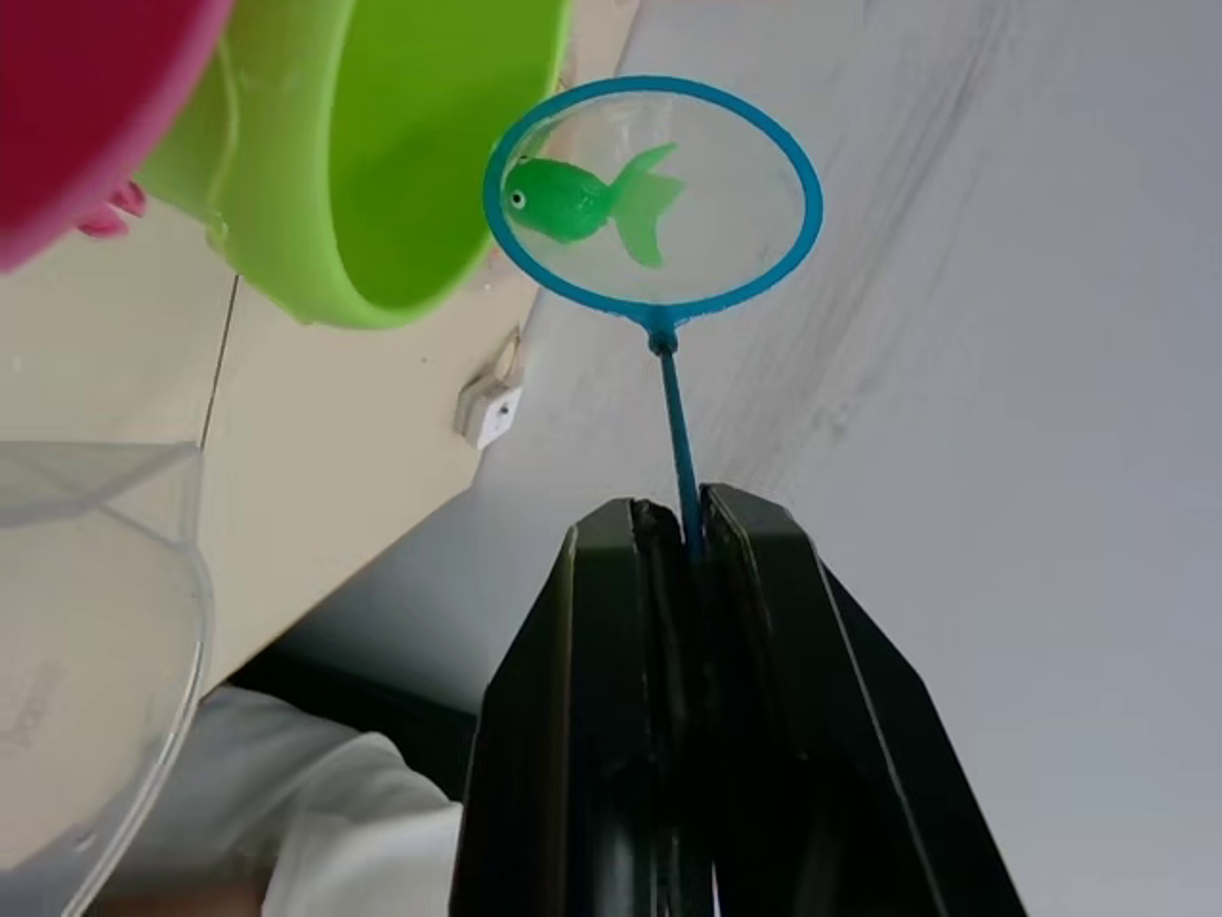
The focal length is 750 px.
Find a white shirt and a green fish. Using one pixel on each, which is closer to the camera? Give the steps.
White shirt: pixel (281, 791), depth ≈ 62.0 cm
Green fish: pixel (562, 201), depth ≈ 17.6 cm
Comparison: 17.6 < 62.0
Closer to the camera: green fish
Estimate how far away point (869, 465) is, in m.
0.63
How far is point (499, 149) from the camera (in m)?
0.18
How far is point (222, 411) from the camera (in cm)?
32.0
